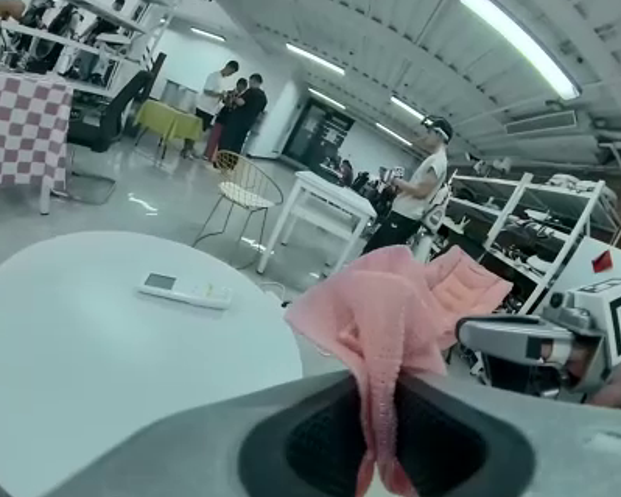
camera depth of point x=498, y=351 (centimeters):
14
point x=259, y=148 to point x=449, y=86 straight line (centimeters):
373
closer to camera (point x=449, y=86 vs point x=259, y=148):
point x=449, y=86
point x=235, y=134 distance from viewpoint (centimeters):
367
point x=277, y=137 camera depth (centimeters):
475
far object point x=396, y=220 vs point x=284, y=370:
point x=396, y=220
